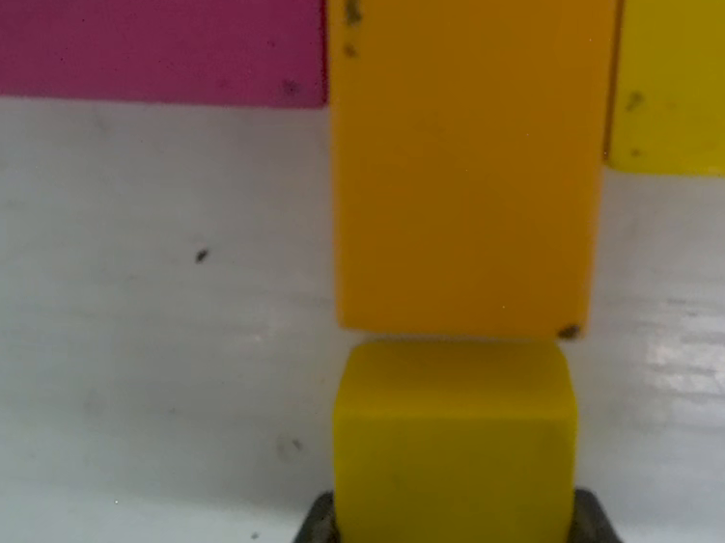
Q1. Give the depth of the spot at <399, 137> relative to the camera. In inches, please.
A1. About 2.7 in

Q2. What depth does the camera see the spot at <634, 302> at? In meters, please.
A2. About 0.087 m

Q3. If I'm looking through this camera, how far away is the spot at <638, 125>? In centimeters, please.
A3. About 6.3 cm

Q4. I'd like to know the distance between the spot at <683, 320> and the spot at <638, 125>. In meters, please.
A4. About 0.035 m

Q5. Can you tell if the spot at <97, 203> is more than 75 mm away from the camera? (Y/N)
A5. Y

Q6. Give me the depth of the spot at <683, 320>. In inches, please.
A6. About 3.4 in

